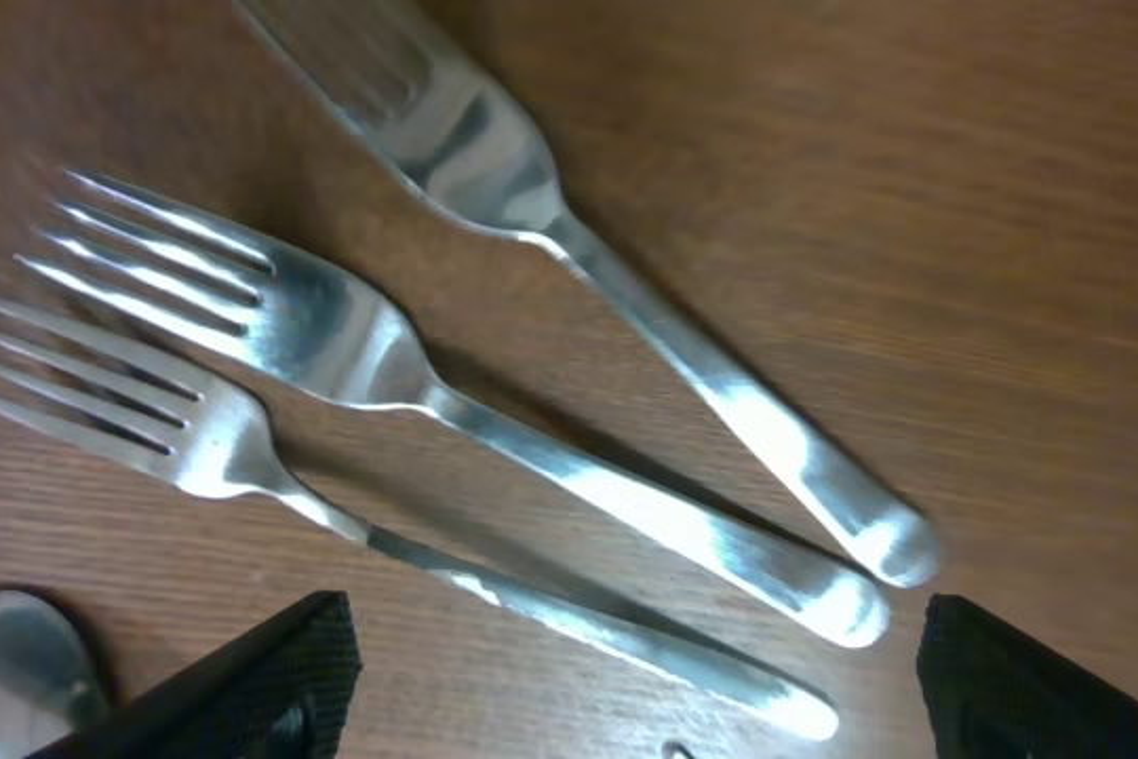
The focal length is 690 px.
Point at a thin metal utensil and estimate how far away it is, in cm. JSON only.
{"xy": [306, 325], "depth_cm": 14.1}
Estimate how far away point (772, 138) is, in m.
0.152
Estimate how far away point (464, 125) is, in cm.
14.1
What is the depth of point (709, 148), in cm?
15.0
